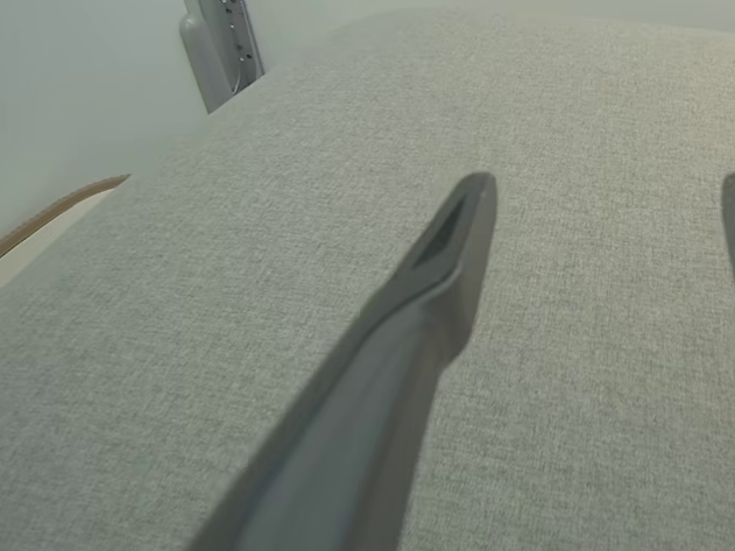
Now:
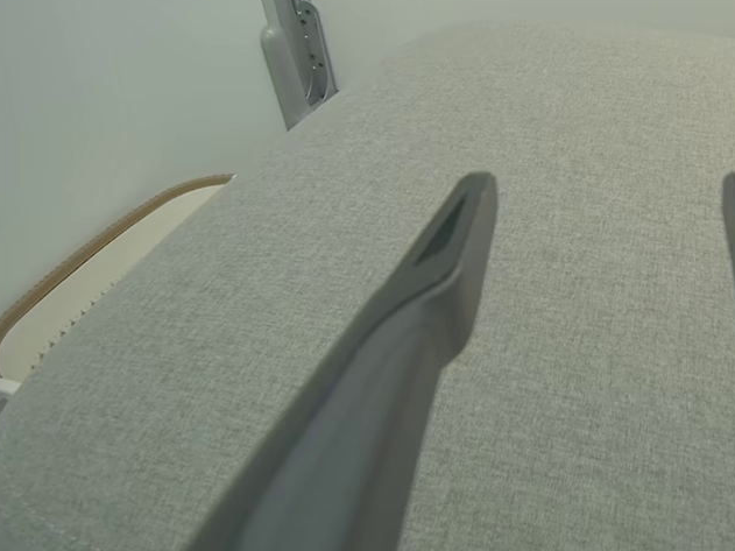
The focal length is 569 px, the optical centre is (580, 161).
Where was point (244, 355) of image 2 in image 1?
[125, 365]
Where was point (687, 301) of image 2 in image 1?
[604, 291]
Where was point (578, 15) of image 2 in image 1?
[518, 4]
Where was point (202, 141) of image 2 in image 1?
[116, 137]
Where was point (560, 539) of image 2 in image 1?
[461, 547]
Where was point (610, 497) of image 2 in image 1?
[515, 500]
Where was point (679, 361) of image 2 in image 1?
[593, 354]
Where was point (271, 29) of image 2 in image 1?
[192, 18]
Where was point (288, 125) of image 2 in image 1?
[214, 119]
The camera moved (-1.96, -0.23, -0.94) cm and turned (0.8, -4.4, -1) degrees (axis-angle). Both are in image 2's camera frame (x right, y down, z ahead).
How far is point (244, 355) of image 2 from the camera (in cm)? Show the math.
Same point in image 1: (125, 365)
Lens distortion: too large to triangulate
Estimated depth: about 23.5 cm
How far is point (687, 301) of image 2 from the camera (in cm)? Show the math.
Same point in image 1: (604, 291)
Lens distortion: small
Without the rotation = (604, 291) rotated by (-0.8, 4.4, 1) degrees = (646, 301)
Shift in x = 646 - 687 = -41 px
Pixels from centre = 646 - 580 = 66 px
Depth = (focal length * move right - pixels from centre * move ahead) / shift = (569 * (-1.96) - 66 * (-0.94)) / (-41) = (-1115.24 - (-62.04)) / (-41) = -1053.2 / (-41) = 25.7 cm
